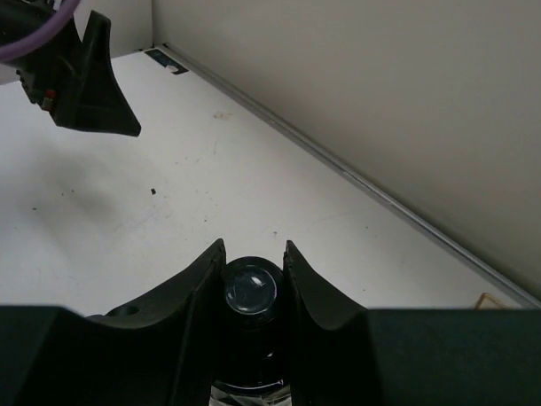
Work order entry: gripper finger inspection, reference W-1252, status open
(1) Tell me which of the point at (x=344, y=136) and the white wall @ (x=384, y=81) is more distant from the lens. Reply in plain English.
Solution: For the point at (x=344, y=136) versus the white wall @ (x=384, y=81), the deeper object is the point at (x=344, y=136).
(2) Depth estimate for the point at (x=87, y=367), please. [cm] Reply in plain English.
Solution: The distance from the camera to the point at (x=87, y=367) is 4.0 centimeters.
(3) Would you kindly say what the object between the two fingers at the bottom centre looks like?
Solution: It is a shiny, dark, rounded object, with something pale or clear at its lower edge.
(4) I want to know how far the point at (x=207, y=173) is from the camera. [cm] Reply in plain English.
Solution: The z-distance from the camera to the point at (x=207, y=173) is 51.2 centimeters.
(5) How far apart, point to point, are the white wall @ (x=384, y=81) and the table @ (x=207, y=187)? [cm] Reply in plain English.
Solution: The vector from the white wall @ (x=384, y=81) to the table @ (x=207, y=187) has a length of 29.6 centimeters.
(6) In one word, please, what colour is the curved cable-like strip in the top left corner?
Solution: Purple
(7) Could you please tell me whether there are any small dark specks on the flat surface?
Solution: Yes, there are a few small dark specks on the surface.
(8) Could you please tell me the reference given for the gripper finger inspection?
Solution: The reference for the gripper finger inspection is W-1252.
